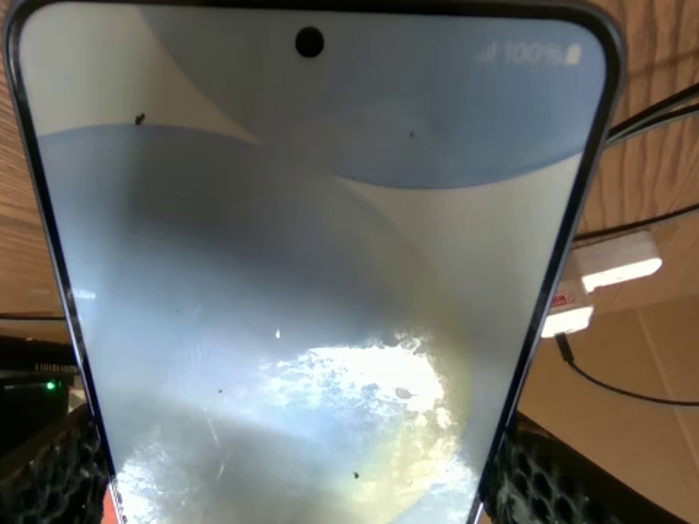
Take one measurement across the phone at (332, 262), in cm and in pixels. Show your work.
Physical size ≈ 7.5 cm
Endpoints: (54, 262), (561, 262)
Apparent size = 561 - 54 = 507 px
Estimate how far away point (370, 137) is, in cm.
6.2
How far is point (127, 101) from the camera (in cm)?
6.1
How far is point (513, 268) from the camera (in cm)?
6.9
